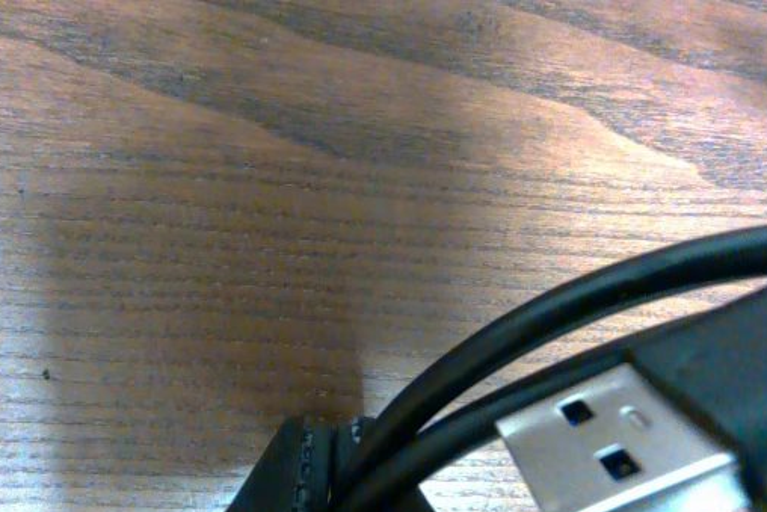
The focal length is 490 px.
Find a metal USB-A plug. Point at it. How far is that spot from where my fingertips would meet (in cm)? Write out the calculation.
Where the fingertips would meet: pixel (325, 446), depth ≈ 9.5 cm
Metal USB-A plug: pixel (631, 474), depth ≈ 5.5 cm
Forward = object depth − fingertip depth = 5.5 − 9.5 = -4.0 cm
Right of the fingertips ≈ 3.5 cm
Down from the fingertips ≈ -1.1 cm
Distance = √(forward² + right² + down²) = √((-4.0)² + 3.5² + (-1.1)²) = 5.4 cm
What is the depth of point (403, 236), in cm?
9.7
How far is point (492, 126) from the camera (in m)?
0.097
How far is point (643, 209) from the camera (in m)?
0.104
